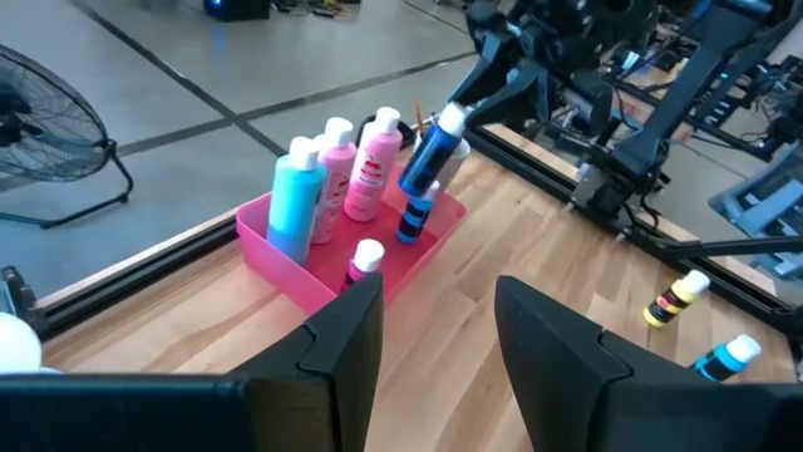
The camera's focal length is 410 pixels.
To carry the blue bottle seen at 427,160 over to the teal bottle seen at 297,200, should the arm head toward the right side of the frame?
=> no
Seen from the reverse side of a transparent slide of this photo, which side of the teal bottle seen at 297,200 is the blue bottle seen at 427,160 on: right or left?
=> left
